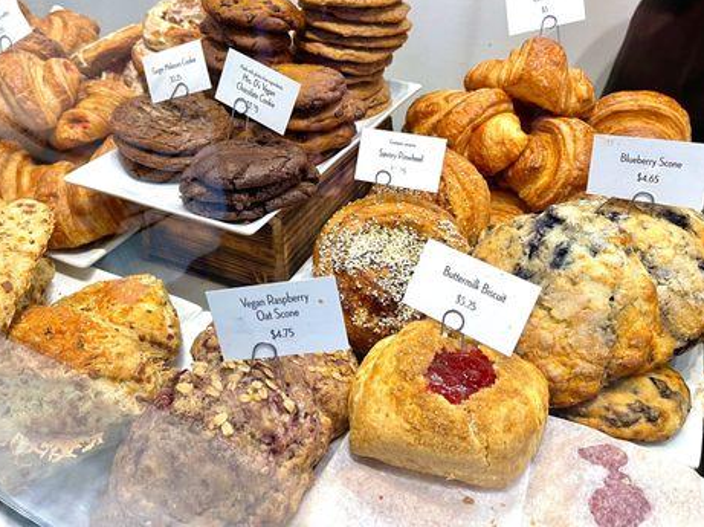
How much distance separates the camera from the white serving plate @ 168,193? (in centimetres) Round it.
85 centimetres
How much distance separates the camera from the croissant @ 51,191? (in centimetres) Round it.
89 centimetres
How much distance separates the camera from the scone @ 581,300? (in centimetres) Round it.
70 centimetres
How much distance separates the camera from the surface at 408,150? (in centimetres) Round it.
83 centimetres
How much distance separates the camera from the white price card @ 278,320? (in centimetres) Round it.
66 centimetres
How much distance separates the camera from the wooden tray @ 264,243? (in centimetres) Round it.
84 centimetres
